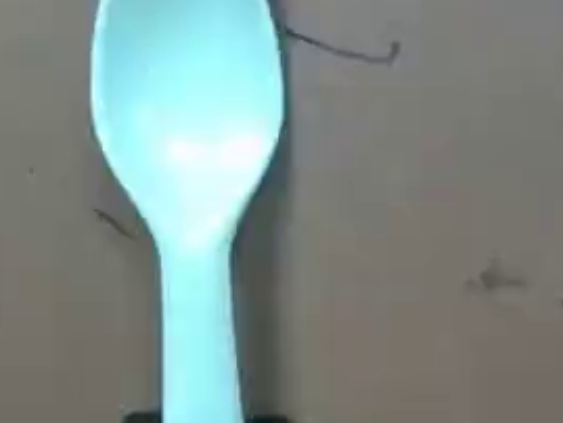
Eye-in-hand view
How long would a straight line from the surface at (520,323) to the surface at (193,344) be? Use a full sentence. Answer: As the crow flies, the surface at (520,323) to the surface at (193,344) is 5.5 centimetres.
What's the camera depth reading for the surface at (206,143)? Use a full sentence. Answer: From the viewpoint of this photo, the surface at (206,143) is 14.1 centimetres away.
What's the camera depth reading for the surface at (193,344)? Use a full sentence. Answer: The estimated depth of the surface at (193,344) from the camera is 13.9 centimetres.
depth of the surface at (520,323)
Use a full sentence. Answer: Seen from the camera, the surface at (520,323) lies at a depth of 13.8 centimetres.
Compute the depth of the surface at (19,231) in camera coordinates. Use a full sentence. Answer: Relative to the camera, the surface at (19,231) sits at a depth of 17.2 centimetres.
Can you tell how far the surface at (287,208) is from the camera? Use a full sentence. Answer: In camera coordinates, the surface at (287,208) has a depth of 14.8 centimetres.
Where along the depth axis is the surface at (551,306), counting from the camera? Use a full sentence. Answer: The distance from the camera to the surface at (551,306) is 13.5 centimetres.
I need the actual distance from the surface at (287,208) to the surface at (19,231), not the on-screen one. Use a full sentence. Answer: Between the surface at (287,208) and the surface at (19,231), the distance is 6.2 centimetres.
